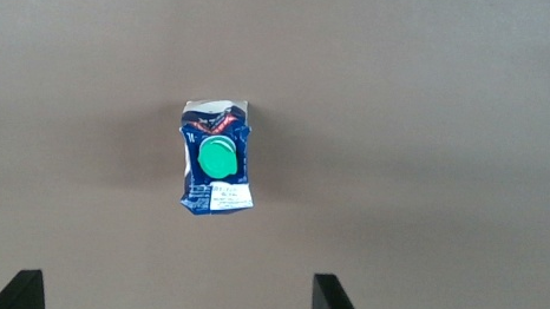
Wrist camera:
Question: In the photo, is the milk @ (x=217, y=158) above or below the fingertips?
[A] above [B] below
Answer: A

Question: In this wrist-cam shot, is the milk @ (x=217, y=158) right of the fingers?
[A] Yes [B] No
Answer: A

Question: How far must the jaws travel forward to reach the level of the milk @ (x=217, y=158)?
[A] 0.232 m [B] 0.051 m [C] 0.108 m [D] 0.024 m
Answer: A

